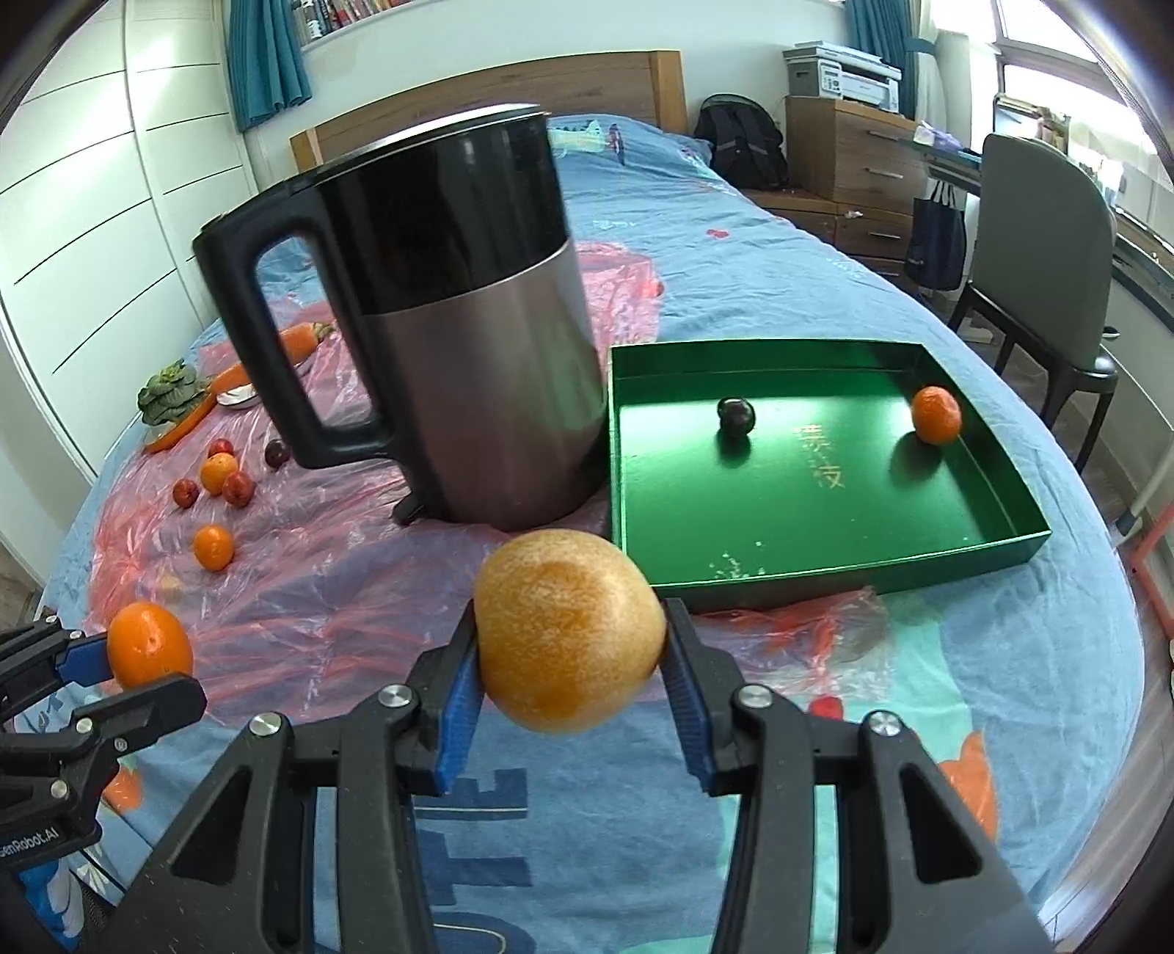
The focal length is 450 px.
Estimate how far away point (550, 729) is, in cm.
9.4
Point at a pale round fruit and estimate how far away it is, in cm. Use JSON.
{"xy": [569, 617], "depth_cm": 9.0}
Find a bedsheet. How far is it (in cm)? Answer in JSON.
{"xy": [609, 829], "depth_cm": 15.4}
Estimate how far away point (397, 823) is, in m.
0.049
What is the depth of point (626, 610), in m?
0.093
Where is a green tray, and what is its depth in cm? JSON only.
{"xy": [833, 498], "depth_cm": 25.5}
